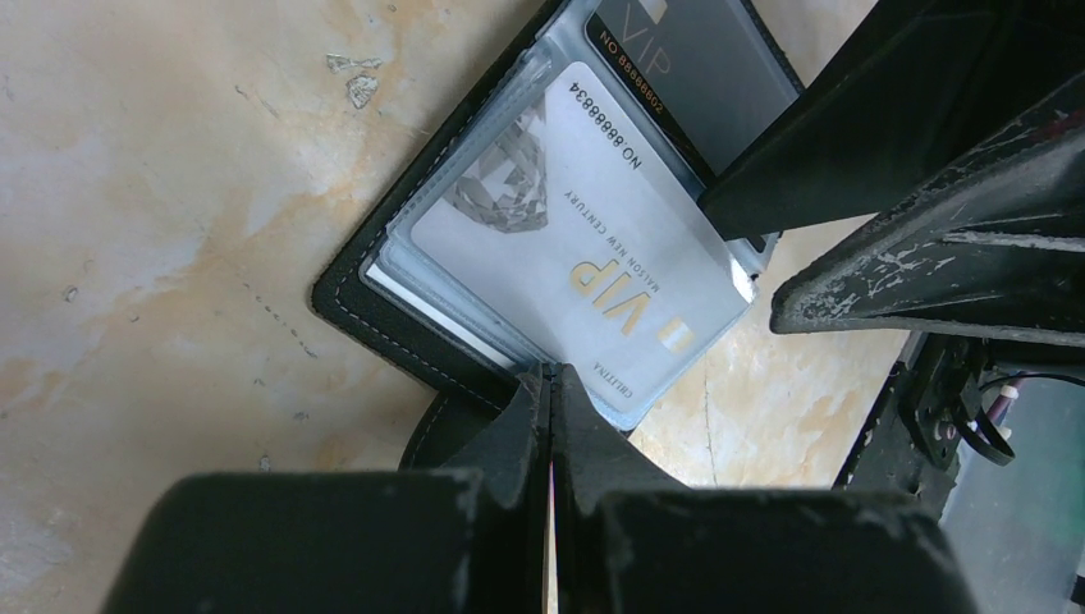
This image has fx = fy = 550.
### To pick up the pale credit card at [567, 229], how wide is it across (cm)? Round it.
6 centimetres.

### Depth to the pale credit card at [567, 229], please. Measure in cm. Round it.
14 centimetres.

